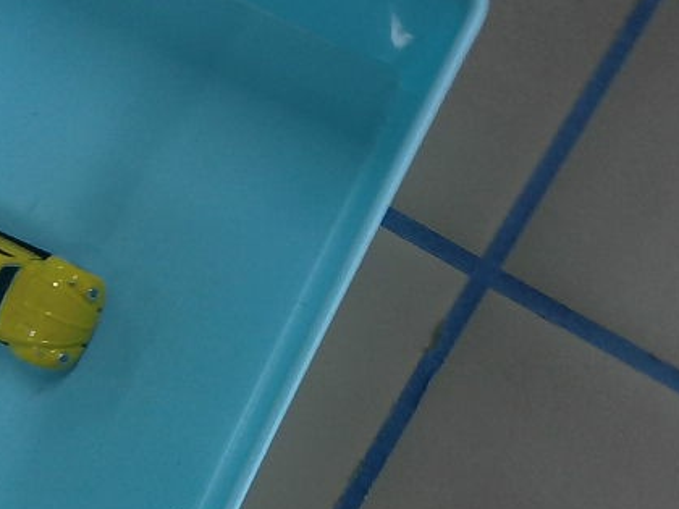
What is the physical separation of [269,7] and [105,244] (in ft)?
0.451

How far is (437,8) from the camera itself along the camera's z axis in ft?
0.932

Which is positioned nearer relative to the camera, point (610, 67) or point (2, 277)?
point (2, 277)

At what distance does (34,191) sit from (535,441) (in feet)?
0.878

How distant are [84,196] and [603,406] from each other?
10.50 inches

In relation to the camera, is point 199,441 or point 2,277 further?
point 199,441

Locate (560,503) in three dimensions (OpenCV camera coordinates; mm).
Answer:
(103, 117, 360)

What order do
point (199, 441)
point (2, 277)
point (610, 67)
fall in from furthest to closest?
1. point (610, 67)
2. point (199, 441)
3. point (2, 277)

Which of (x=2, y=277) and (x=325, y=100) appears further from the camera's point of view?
(x=325, y=100)

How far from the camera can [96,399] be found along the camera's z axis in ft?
1.138

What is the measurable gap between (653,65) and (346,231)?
0.556 feet

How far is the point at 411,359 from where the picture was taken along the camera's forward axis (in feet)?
1.180

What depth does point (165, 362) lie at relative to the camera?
0.350 m

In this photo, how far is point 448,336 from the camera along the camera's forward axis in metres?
0.361

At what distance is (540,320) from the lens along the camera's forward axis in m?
0.364

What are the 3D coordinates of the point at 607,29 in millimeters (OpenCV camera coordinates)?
(128, -108, 374)

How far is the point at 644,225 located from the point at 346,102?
15.3 cm

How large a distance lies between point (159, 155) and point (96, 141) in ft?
0.103

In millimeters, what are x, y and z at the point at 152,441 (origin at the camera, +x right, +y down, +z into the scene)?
(-89, 89, 348)

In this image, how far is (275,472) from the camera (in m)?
0.353

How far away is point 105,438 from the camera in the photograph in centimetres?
34.6

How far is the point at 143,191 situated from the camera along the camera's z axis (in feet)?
1.162

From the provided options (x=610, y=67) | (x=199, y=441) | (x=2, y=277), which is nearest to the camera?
(x=2, y=277)
